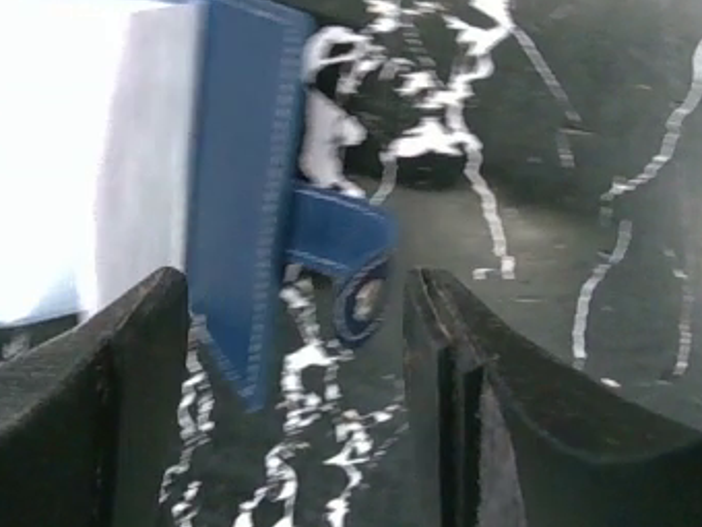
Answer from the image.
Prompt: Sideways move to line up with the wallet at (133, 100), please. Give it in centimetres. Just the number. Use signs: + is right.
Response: -4.7

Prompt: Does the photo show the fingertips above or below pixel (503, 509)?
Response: above

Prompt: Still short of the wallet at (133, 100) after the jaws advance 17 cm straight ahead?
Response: no

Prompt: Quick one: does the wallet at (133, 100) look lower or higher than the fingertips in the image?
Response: higher

